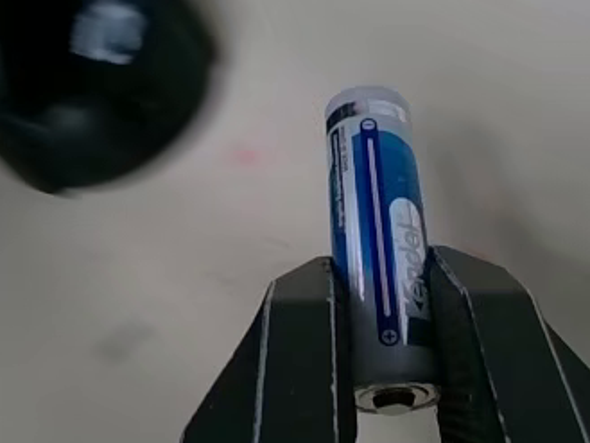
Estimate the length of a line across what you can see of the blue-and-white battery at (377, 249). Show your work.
Actual size: about 1.3 cm
Opposite edges: (334, 253), (425, 246)
Apparent size = sqrt((425 - 334)^2 + (253 - 246)^2) = 91 px
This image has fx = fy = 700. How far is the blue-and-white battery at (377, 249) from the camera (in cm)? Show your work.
Distance = focal length * actual size / apparent size = 700 * 1.3 / 91 = 10.0 cm
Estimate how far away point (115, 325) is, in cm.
13.9
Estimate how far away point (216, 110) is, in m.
0.16
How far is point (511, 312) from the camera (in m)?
0.07
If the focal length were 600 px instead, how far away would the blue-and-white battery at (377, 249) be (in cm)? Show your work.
Distance = focal length * actual size / apparent size = 600 * 1.3 / 91 = 8.6 cm
